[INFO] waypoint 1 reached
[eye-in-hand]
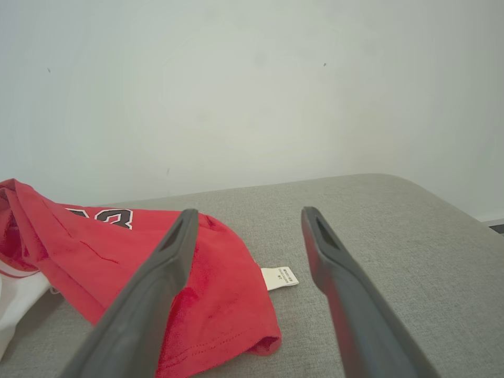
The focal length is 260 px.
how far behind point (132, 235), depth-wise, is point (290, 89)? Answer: About 31.2 centimeters.
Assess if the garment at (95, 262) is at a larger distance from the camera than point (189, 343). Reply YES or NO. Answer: YES.
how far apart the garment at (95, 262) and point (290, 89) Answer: About 50.0 centimeters.
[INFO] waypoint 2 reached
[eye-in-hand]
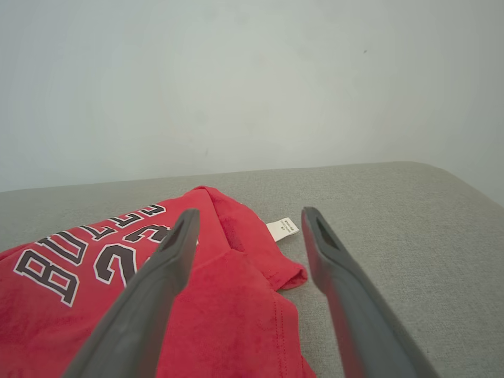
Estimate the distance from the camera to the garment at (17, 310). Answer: About 22.0 centimeters.
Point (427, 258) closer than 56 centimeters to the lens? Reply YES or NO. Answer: YES.
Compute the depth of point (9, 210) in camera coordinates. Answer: About 45.3 centimeters.
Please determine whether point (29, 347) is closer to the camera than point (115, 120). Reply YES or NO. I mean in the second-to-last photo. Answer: YES.
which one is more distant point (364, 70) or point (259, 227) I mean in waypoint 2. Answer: Point (364, 70).
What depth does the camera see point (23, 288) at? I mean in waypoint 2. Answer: About 23.0 centimeters.
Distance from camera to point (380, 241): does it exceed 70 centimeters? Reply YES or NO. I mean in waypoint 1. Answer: NO.
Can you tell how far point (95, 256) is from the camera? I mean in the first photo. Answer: About 22.4 centimeters.
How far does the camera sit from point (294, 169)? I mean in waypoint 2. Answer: About 50.9 centimeters.
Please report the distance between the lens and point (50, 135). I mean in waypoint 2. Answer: About 67.0 centimeters.
